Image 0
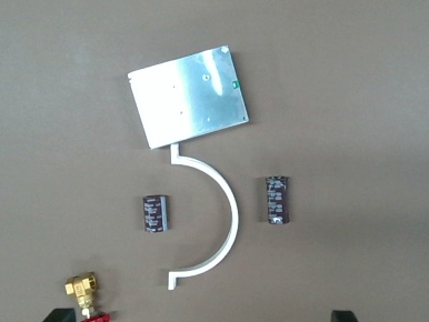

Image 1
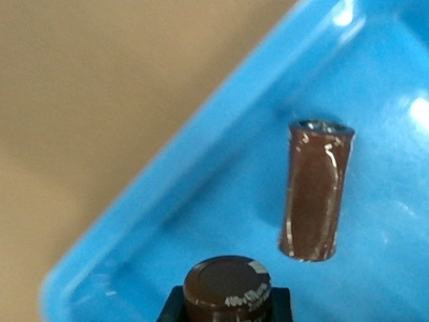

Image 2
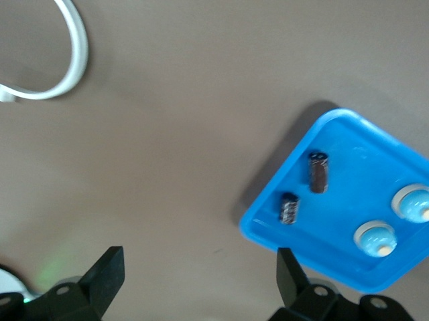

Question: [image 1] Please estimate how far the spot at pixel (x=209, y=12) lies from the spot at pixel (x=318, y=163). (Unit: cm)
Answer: 8.7 centimetres.

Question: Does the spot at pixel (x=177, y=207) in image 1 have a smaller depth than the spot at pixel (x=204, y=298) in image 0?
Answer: Yep.

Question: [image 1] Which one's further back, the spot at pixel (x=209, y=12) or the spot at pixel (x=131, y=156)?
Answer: The spot at pixel (x=131, y=156).

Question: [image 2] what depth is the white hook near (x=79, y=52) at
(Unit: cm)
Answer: 34.2 centimetres.

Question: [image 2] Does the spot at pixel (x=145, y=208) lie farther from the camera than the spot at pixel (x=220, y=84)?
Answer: Yep.

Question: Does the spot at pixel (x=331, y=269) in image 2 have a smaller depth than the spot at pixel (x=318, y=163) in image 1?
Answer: Nope.

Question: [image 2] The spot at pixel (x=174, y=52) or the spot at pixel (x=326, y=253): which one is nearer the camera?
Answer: The spot at pixel (x=174, y=52).

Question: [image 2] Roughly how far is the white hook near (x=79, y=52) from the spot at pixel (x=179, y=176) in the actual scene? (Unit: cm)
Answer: 22.8 centimetres.

